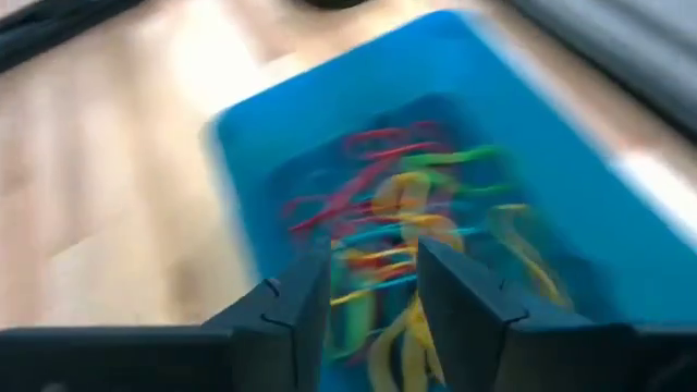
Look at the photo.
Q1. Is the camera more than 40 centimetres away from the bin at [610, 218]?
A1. No.

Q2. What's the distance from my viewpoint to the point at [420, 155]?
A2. 25.7 centimetres.

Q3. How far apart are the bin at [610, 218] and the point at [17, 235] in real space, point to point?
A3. 44.5 centimetres.

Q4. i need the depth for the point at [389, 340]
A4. 19.6 centimetres.

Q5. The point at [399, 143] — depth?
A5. 26.8 centimetres.

